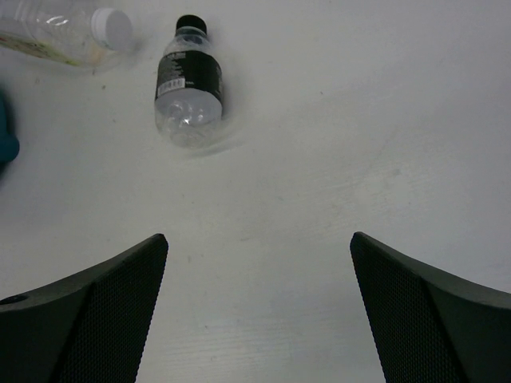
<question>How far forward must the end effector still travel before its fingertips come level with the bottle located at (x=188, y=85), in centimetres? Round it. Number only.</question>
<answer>16</answer>
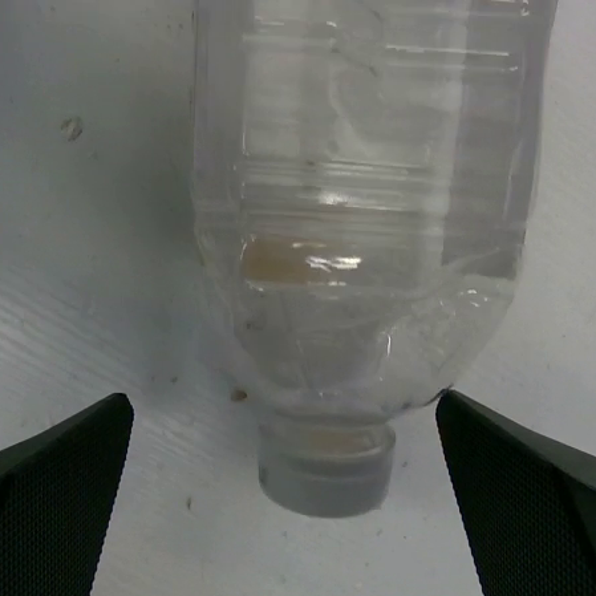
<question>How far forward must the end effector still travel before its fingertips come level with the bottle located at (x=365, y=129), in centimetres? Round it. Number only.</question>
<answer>8</answer>
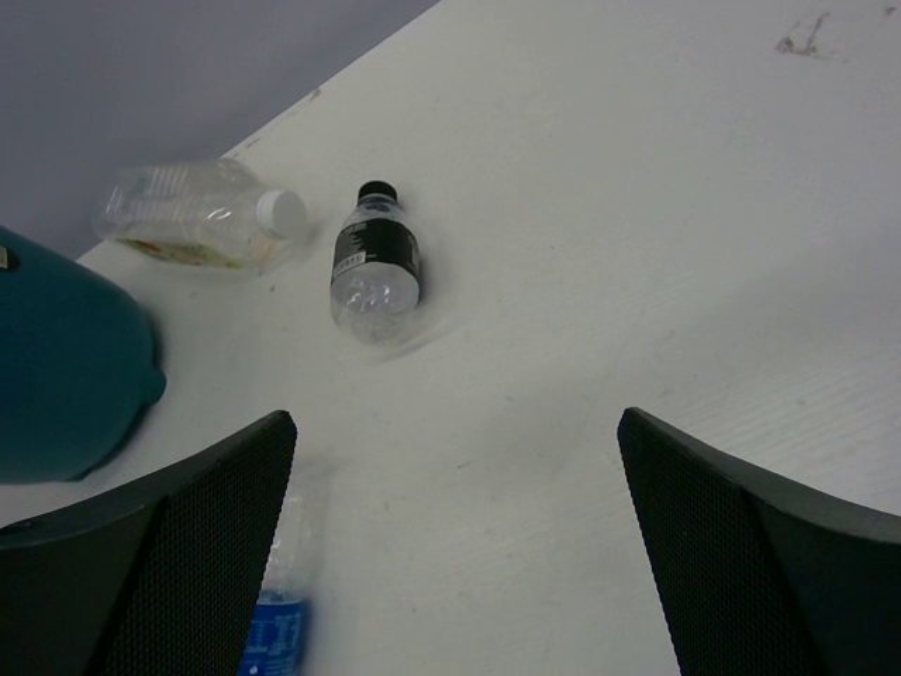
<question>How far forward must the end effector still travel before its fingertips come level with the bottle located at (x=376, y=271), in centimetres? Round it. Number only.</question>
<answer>19</answer>
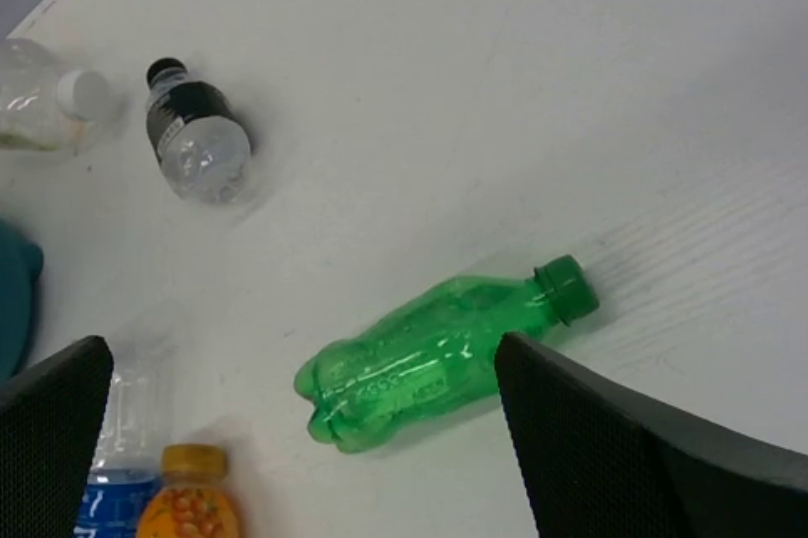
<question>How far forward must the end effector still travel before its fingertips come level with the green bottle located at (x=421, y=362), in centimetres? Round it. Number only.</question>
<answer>8</answer>
